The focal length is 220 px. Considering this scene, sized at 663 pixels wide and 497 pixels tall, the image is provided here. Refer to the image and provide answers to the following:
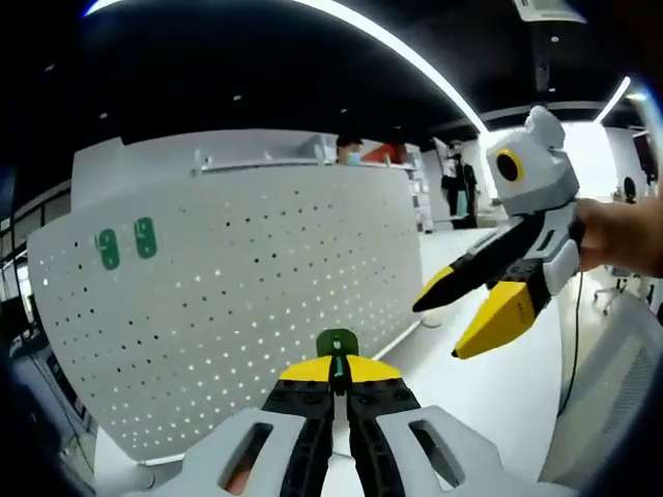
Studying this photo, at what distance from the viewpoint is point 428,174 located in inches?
194.42

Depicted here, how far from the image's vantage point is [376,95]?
2.500 meters

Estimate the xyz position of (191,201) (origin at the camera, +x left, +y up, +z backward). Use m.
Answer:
(0.164, 0.060, -0.207)

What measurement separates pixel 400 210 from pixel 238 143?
2.866 meters

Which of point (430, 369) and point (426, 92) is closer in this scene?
point (430, 369)

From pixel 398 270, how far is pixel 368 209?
0.477 ft

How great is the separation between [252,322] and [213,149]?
9.491 ft

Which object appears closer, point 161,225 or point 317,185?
point 161,225

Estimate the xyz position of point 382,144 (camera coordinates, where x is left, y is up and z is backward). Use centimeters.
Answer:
(-105.9, 241.0, -435.0)

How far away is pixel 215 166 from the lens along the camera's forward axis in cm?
183.7

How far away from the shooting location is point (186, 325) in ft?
0.668

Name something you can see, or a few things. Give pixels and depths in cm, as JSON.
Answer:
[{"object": "white perforated mounting plate", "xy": [239, 301], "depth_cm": 24.6}]

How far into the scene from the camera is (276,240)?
0.277 m

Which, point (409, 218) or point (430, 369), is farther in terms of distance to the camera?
point (409, 218)

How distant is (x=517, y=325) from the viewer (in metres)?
0.080

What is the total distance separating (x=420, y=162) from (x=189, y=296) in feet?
17.267

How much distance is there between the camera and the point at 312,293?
1.023 feet

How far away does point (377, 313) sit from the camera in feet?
1.320
